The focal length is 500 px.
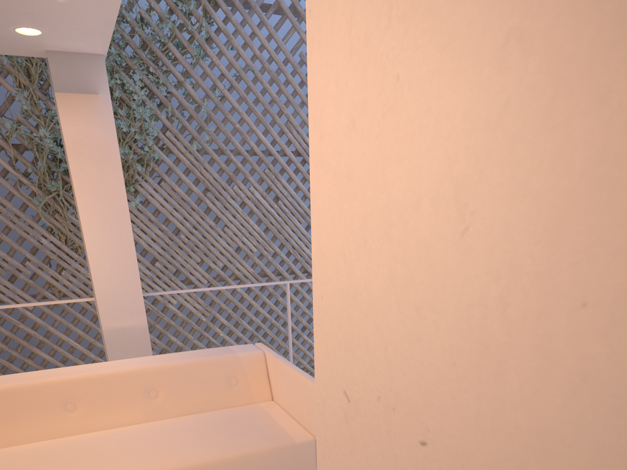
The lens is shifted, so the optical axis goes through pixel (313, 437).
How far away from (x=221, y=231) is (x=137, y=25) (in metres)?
1.10

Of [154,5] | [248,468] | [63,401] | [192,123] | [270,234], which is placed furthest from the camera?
[270,234]

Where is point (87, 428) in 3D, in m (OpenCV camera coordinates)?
(-0.63, -0.03, 1.40)

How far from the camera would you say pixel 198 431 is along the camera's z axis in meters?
1.36

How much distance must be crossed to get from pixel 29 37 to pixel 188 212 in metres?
1.95

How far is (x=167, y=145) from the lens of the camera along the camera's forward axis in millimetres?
2995

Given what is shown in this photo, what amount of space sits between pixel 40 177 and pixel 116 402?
6.83 feet

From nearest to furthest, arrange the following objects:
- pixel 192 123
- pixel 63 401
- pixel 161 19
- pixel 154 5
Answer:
pixel 63 401, pixel 154 5, pixel 161 19, pixel 192 123

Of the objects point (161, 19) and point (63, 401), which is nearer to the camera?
point (63, 401)

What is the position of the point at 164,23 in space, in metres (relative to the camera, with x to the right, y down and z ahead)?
(-0.81, -2.26, 2.74)

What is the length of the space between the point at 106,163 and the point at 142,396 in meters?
0.73

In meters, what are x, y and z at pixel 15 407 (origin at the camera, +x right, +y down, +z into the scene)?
(-0.79, -0.08, 1.33)

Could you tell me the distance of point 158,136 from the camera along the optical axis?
295cm

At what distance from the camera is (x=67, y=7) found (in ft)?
3.59

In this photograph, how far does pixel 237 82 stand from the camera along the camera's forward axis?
312 centimetres

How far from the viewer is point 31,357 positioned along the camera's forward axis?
10.1ft

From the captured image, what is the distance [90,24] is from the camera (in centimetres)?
120

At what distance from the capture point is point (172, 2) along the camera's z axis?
2.76 meters

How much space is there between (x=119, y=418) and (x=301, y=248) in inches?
104

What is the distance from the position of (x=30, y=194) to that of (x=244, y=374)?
2.16 m

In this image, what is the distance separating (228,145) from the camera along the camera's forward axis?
4333 mm

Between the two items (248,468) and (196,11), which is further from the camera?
(196,11)

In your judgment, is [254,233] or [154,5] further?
[254,233]
